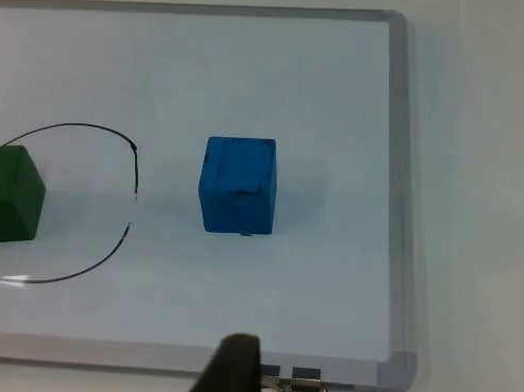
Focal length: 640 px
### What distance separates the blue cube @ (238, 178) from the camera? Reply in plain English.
In camera coordinates, the blue cube @ (238, 178) has a depth of 42.7 centimeters.

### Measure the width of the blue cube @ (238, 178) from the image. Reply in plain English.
The estimated width of the blue cube @ (238, 178) is 5.2 centimeters.

